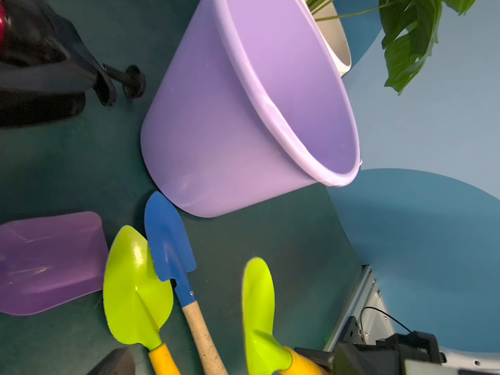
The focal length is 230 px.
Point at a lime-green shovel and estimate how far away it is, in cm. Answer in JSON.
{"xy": [137, 297], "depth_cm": 22.3}
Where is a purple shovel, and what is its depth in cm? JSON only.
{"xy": [37, 263], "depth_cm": 18.1}
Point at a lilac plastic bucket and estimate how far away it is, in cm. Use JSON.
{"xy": [249, 131], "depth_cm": 15.9}
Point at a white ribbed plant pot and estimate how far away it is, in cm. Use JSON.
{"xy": [330, 27], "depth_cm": 41.0}
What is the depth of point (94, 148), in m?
0.235
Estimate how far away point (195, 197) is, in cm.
25.3
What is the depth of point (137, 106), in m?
0.281
